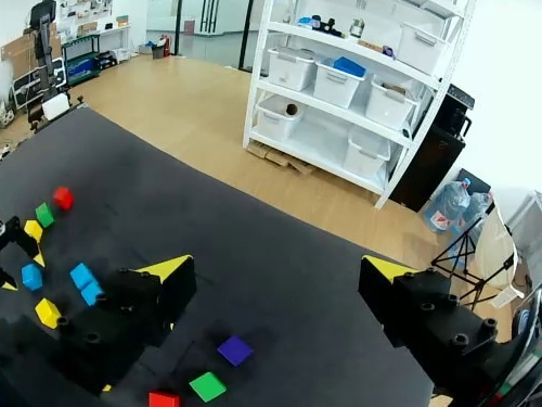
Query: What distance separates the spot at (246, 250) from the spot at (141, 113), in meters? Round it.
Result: 2.1
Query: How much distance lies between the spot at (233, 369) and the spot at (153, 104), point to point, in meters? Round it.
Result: 2.4
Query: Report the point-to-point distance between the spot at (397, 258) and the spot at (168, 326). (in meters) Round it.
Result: 1.5
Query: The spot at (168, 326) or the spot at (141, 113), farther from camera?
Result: spot at (141, 113)
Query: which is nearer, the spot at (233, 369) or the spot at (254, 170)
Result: spot at (233, 369)
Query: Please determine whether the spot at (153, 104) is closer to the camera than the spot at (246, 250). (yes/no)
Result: No
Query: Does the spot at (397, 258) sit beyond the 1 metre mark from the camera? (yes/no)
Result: Yes
